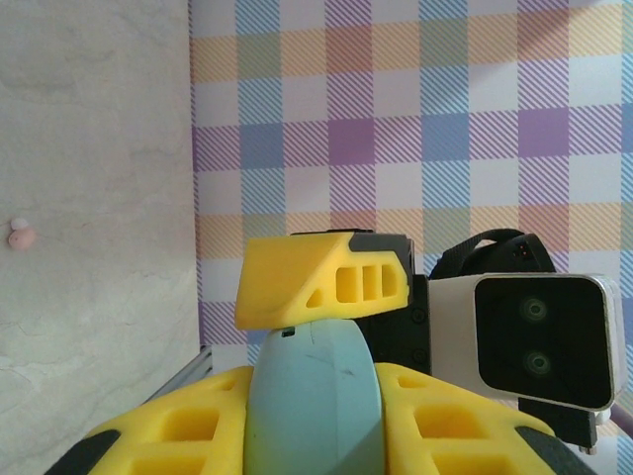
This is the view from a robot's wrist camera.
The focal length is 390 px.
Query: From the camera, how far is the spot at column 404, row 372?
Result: Estimated at 8.3 cm.
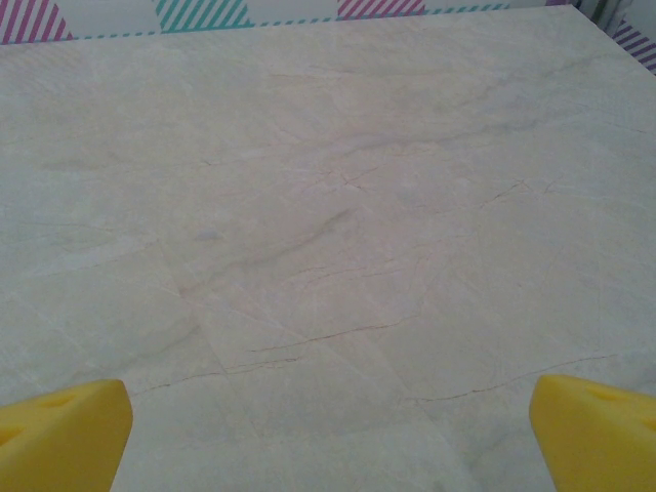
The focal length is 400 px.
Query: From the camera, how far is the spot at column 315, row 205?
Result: Estimated at 22.2 cm.
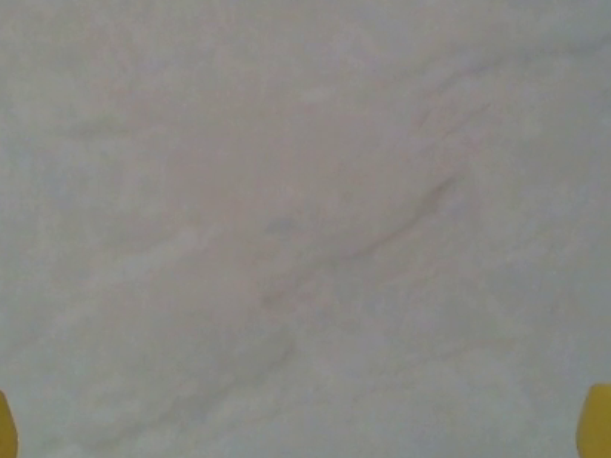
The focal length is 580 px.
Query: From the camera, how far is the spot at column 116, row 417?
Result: Estimated at 23.3 cm.
